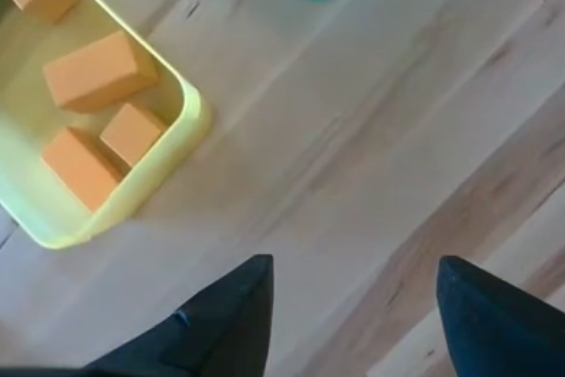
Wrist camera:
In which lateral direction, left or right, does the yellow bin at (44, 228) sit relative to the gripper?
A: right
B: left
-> B
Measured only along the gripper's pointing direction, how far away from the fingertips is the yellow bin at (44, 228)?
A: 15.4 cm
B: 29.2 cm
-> A
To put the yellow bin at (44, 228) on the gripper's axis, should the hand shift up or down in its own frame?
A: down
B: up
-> A
